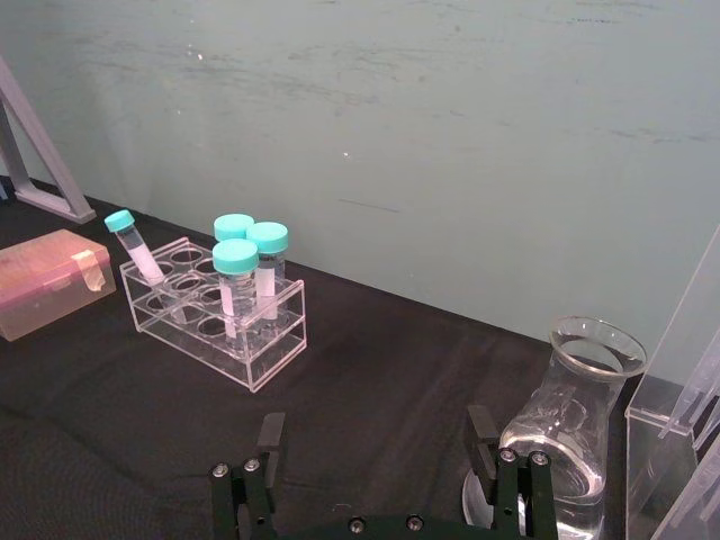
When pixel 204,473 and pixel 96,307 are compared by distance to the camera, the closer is pixel 204,473.
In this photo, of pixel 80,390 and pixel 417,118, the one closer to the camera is pixel 80,390.
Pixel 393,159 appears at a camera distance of 73.9 cm.
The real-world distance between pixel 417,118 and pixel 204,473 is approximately 57.0 cm.
